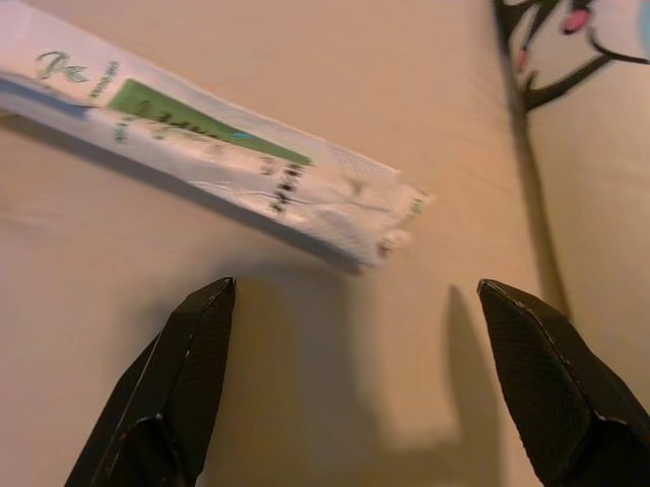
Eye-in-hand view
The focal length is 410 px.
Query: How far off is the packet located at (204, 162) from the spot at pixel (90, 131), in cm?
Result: Estimated: 3 centimeters.
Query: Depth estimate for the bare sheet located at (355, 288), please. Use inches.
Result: Somewhere near 5 inches.
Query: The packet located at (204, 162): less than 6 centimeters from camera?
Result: nope
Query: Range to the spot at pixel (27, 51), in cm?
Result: Looks like 11 centimeters.
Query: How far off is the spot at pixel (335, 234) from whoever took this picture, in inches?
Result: Maybe 4 inches.
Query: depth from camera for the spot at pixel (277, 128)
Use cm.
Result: Somewhere near 13 centimeters.
